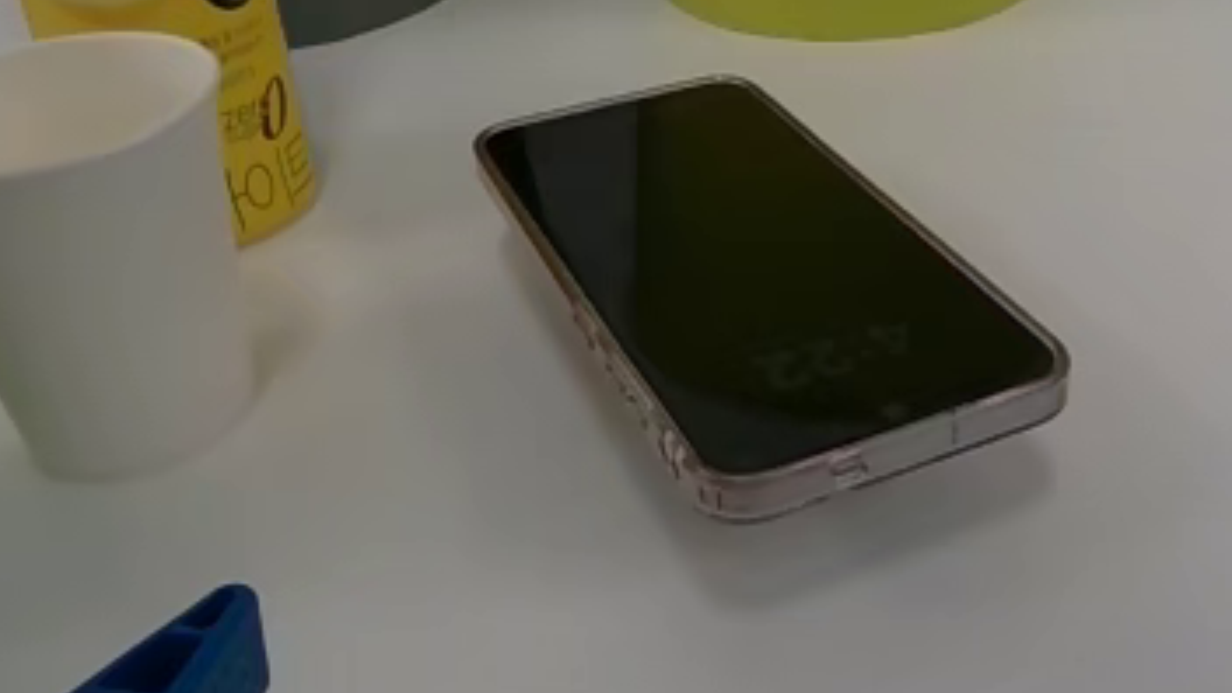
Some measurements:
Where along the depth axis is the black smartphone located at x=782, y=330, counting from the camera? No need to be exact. 11 inches
